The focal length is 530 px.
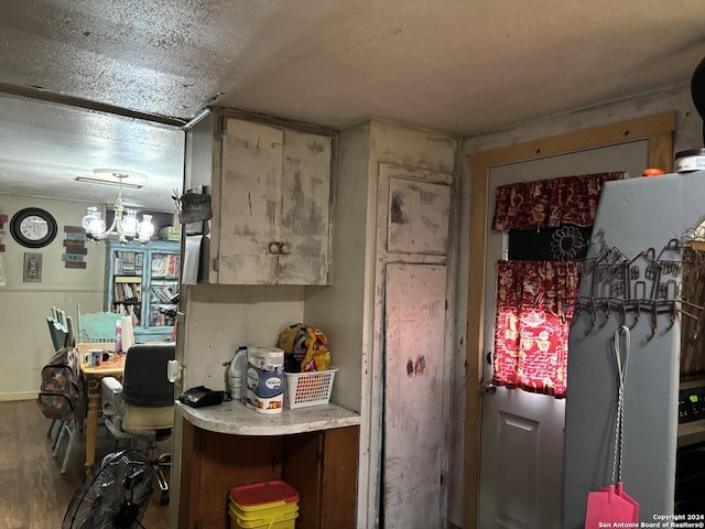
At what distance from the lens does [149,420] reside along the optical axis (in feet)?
11.7

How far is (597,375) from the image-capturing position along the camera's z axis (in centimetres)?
156

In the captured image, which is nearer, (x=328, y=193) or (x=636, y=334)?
(x=636, y=334)

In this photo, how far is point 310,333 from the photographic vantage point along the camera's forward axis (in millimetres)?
2678

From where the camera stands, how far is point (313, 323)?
9.43ft

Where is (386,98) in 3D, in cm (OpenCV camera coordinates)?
(14, -70, 224)

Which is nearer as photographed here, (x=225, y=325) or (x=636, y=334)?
(x=636, y=334)

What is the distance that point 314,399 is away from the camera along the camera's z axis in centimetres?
264

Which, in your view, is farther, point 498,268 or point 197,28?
point 498,268

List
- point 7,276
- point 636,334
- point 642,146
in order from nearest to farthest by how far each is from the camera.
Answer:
point 636,334, point 642,146, point 7,276

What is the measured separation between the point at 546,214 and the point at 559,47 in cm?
86

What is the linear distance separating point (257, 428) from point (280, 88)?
4.67ft

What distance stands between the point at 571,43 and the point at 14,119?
2688 mm

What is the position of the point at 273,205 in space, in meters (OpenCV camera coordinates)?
(-0.38, -0.28, 2.56)

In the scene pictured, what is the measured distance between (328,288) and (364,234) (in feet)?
1.32

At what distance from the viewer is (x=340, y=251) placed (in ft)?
8.87

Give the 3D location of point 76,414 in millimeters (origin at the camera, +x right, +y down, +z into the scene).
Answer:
(-2010, 1095, 3883)

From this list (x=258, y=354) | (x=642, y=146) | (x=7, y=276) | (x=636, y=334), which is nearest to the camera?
(x=636, y=334)

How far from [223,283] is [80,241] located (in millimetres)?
4693

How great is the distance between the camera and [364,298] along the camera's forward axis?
2527mm

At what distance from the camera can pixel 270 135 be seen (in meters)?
2.55

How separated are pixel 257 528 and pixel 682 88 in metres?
2.56

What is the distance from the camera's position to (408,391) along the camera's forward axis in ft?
8.63
